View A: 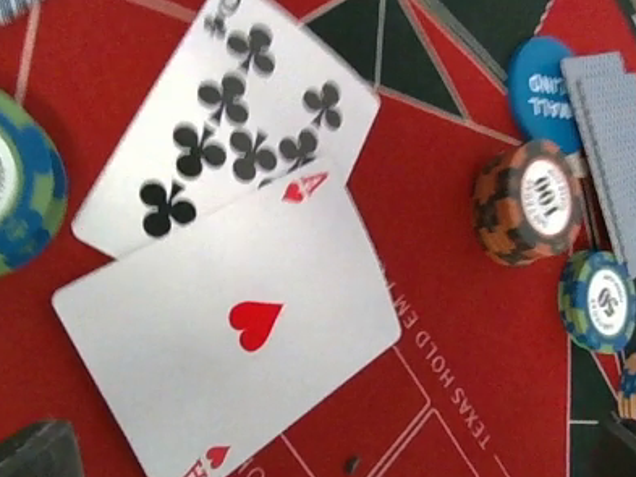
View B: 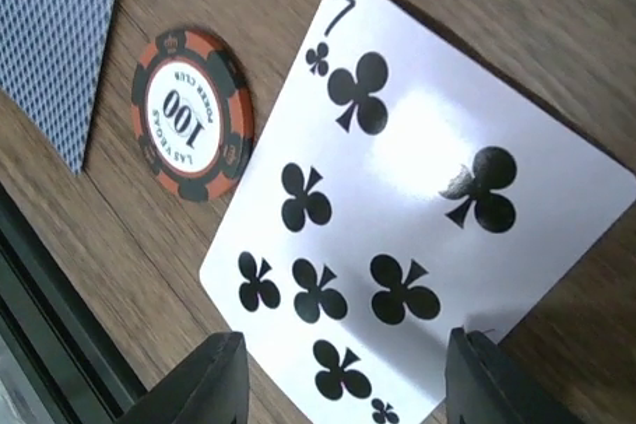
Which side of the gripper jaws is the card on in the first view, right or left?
left
